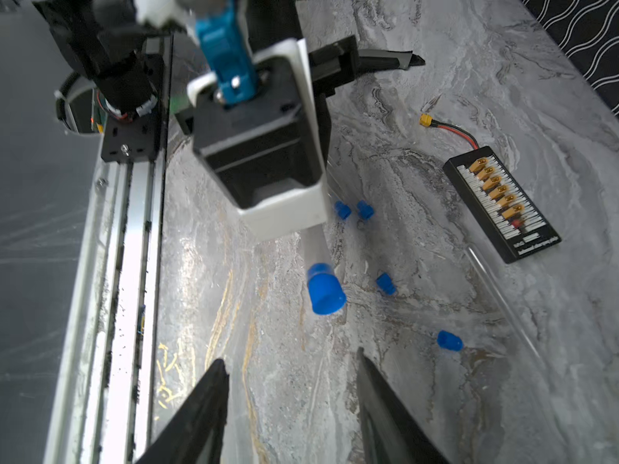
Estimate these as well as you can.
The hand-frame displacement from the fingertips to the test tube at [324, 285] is 1.2 cm to the right, 1.3 cm up and 3.2 cm forward.
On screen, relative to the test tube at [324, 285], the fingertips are lower.
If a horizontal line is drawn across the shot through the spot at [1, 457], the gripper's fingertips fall above it.
